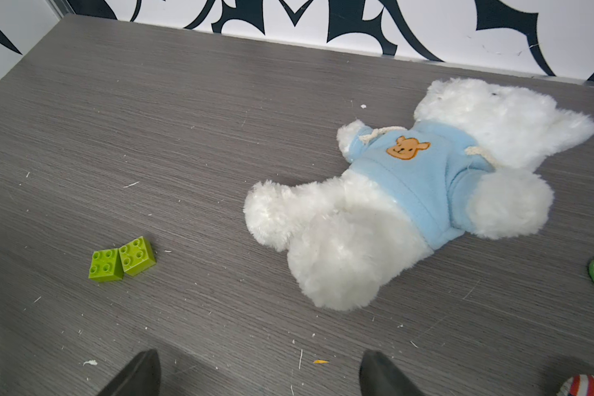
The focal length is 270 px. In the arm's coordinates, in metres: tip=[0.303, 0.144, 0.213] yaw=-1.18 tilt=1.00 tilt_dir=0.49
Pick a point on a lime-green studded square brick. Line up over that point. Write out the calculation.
Lime-green studded square brick: pixel (136, 253)
Going straight down, the gripper lands at: (298, 375)
Error right in the image: about -0.182 m
Error up in the image: about 0.115 m
Image right, in the arm's axes = (cos(yaw), sin(yaw)) = (cos(-1.18), sin(-1.18)) = (0.381, -0.925)
Image up, in the arm's axes = (-sin(yaw), cos(yaw)) = (0.925, 0.381)
Move = error right * image right + error up * image up = -0.182 * (0.381, -0.925) + 0.115 * (0.925, 0.381) = (0.037, 0.212) m
New position = tip + move = (0.303, 0.144) + (0.037, 0.212) = (0.340, 0.356) m
Length of the move = sqrt(0.037^2 + 0.212^2) = 0.215 m
Lined up before moving (within 0.02 m)? 0.215 >= 0.02, so no
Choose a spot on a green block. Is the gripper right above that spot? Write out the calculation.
Green block: pixel (106, 271)
Going straight down, the gripper lands at: (298, 375)
Error right in the image: about -0.215 m
Error up in the image: about 0.097 m
Image right, in the arm's axes = (cos(yaw), sin(yaw)) = (cos(-1.18), sin(-1.18)) = (0.381, -0.925)
Image up, in the arm's axes = (-sin(yaw), cos(yaw)) = (0.925, 0.381)
Move = error right * image right + error up * image up = -0.215 * (0.381, -0.925) + 0.097 * (0.925, 0.381) = (0.008, 0.236) m
New position = tip + move = (0.303, 0.144) + (0.008, 0.236) = (0.311, 0.380) m
Length of the move = sqrt(0.008^2 + 0.236^2) = 0.236 m
Lined up (within 0.02 m)? 0.236 >= 0.02, so no
